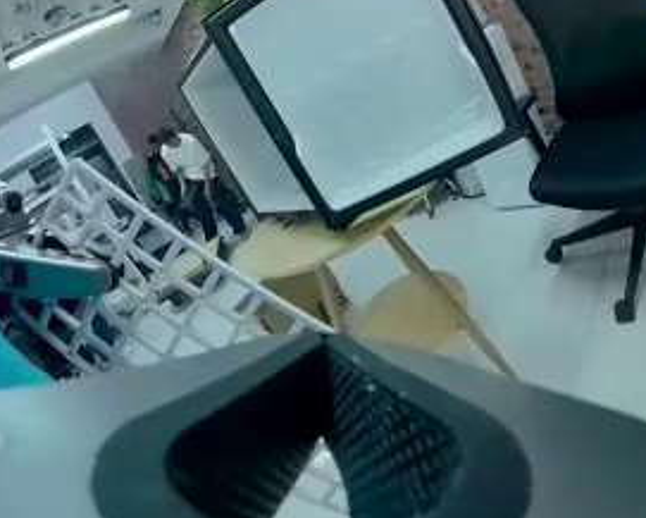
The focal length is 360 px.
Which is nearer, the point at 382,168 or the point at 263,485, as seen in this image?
the point at 263,485

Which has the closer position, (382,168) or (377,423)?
(377,423)

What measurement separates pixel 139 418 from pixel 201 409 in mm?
12

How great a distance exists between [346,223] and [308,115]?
0.684 feet

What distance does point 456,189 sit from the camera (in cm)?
191.3

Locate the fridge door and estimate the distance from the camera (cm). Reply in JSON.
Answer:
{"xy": [373, 65], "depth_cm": 50.0}

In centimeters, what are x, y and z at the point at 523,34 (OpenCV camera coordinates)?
(92.4, -95.9, 127.9)

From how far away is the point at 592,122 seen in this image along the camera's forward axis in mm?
892

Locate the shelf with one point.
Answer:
(153,270)

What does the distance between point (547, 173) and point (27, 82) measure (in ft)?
14.76

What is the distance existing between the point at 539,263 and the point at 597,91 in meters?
0.64

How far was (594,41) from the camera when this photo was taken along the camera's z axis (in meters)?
0.78

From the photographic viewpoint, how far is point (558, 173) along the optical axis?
83.4 centimetres

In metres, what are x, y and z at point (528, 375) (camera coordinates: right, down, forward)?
(0.577, 0.360, 0.983)

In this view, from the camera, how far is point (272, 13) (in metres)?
0.50

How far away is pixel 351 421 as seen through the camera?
0.10m

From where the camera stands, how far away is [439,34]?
0.44 meters

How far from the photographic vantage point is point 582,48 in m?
0.81

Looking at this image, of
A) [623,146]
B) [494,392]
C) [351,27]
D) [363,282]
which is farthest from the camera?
[363,282]
